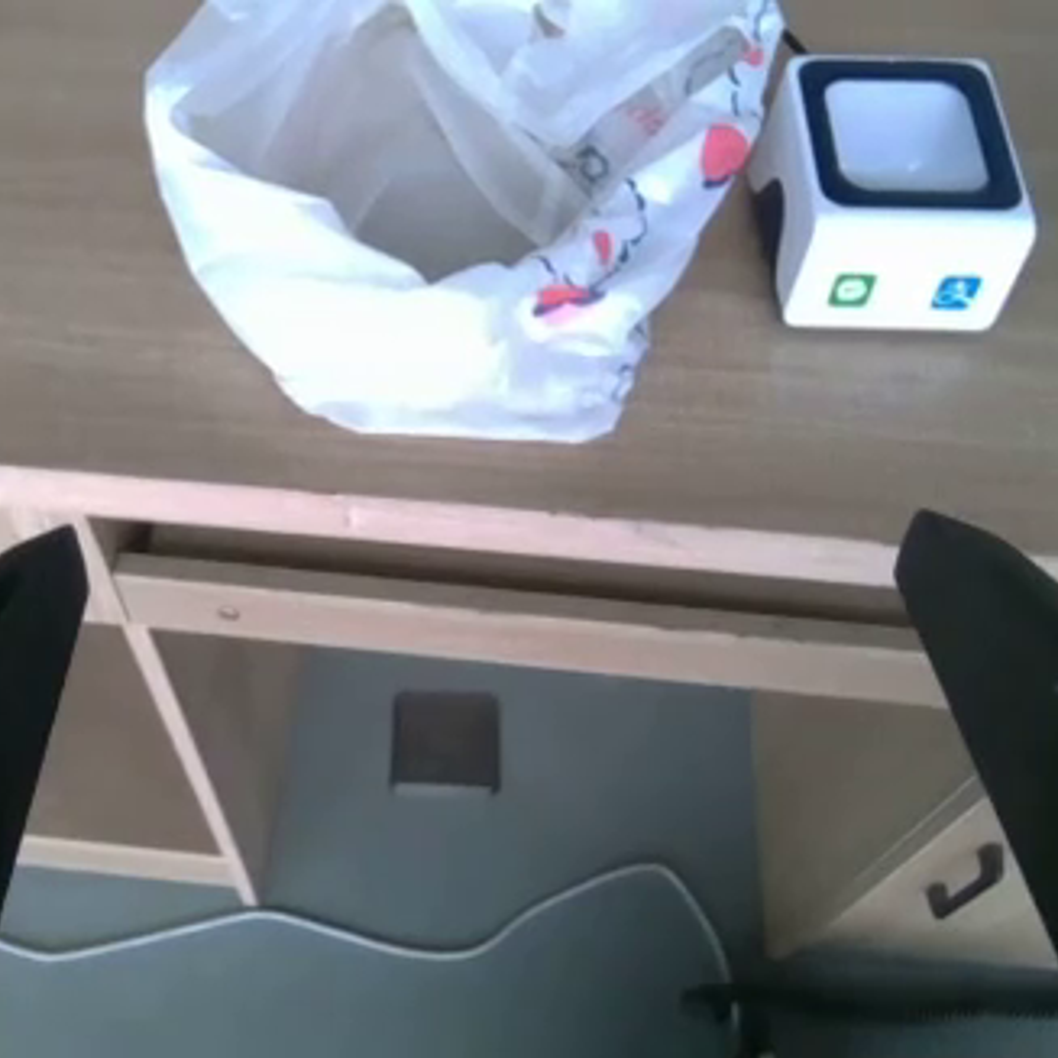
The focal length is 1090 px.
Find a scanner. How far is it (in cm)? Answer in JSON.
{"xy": [907, 195], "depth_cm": 44.2}
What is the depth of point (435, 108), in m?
0.548
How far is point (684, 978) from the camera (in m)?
1.013
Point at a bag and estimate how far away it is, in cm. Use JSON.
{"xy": [438, 211], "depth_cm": 51.4}
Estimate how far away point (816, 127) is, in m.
0.458
